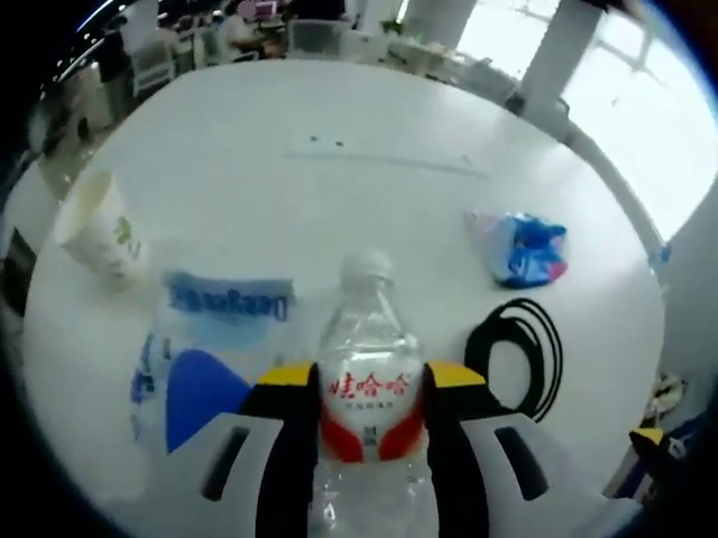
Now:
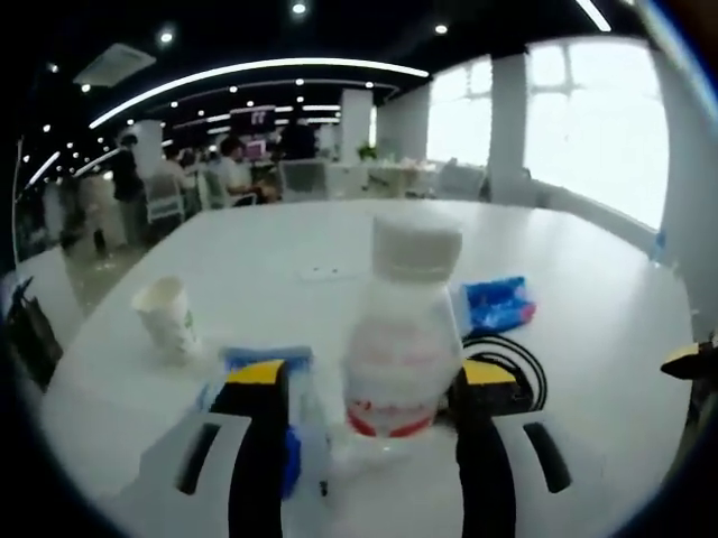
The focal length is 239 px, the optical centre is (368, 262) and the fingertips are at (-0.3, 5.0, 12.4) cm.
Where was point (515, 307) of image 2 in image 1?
[547, 259]
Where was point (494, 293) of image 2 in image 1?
[535, 236]
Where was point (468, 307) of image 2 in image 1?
[509, 245]
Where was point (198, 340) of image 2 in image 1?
[141, 251]
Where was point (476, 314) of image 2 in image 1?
[514, 257]
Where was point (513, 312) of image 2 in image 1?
[545, 264]
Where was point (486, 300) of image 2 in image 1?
[524, 241]
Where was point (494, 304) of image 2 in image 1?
[530, 248]
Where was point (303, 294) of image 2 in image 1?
[290, 173]
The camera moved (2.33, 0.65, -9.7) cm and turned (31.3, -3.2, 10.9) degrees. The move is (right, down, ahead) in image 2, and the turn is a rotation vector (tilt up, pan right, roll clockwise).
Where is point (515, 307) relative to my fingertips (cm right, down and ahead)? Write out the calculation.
Match in image 1: (547, 259)
Lens distortion: too large to triangulate
Depth ~ 28.6 cm
Right of the camera ~ 20.8 cm
Down from the camera ~ 6.4 cm
From the fingertips = (right, down, depth) - fingertips = (20.8, 6.4, 28.6) - (-0.3, 5.0, 12.4) = (21.1, 1.4, 16.2) cm
Between the fingers? no
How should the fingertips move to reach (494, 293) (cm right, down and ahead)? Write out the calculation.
Match in image 1: (535, 236)
Lens distortion: too large to triangulate
Depth ~ 29.7 cm
Right of the camera ~ 17.5 cm
Down from the camera ~ 4.3 cm
From the fingertips = (right, down, depth) - fingertips = (17.5, 4.3, 29.7) - (-0.3, 5.0, 12.4) = (17.8, -0.7, 17.3) cm
Between the fingers? no
